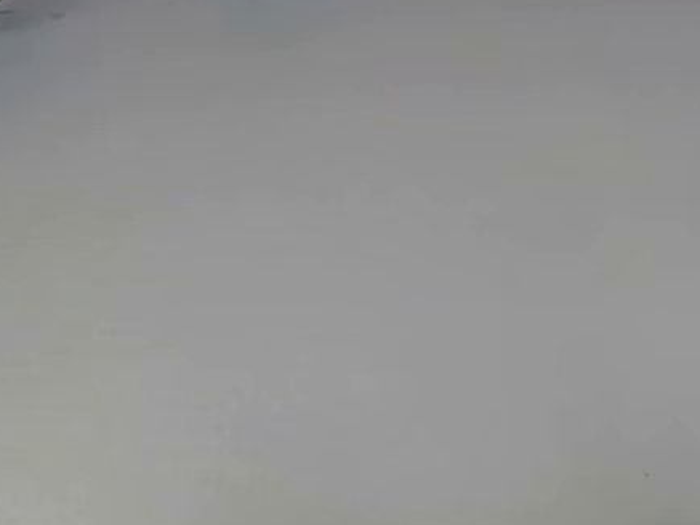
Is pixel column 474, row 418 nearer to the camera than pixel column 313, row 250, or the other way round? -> pixel column 474, row 418
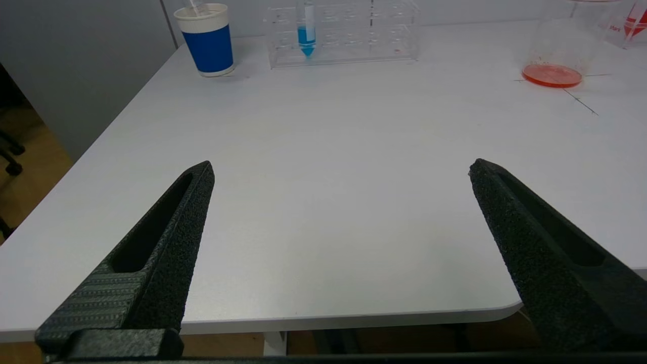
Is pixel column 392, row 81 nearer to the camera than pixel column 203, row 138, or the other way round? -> pixel column 203, row 138
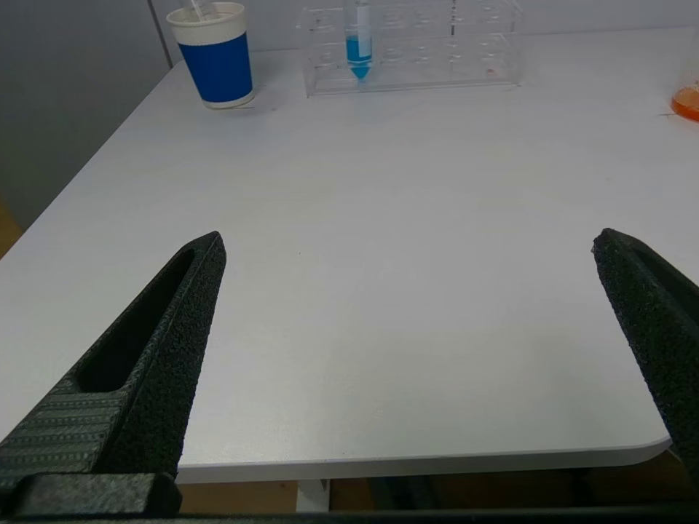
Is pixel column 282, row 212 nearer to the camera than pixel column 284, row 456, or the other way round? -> pixel column 284, row 456
